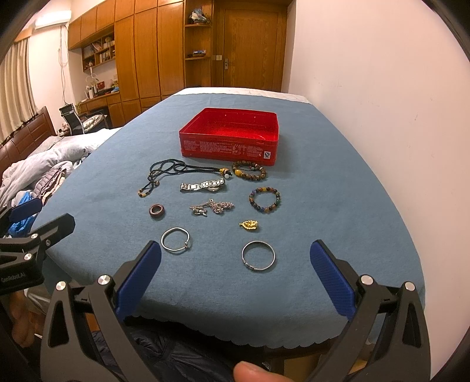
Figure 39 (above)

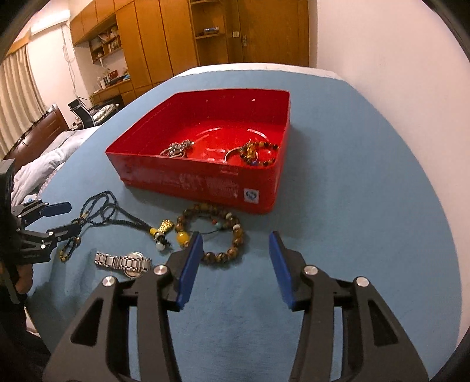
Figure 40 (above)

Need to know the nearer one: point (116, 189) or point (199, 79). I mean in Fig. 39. Point (116, 189).
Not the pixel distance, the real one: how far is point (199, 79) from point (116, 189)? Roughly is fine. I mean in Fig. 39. 2468mm.
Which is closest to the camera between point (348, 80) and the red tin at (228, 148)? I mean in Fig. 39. The red tin at (228, 148).
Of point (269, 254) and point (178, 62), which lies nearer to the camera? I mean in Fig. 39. Point (269, 254).
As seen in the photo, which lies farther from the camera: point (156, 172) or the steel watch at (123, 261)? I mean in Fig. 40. Point (156, 172).
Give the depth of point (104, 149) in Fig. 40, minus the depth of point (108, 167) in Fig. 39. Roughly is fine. -61mm.
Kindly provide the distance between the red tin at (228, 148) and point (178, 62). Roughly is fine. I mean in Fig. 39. 2189mm.
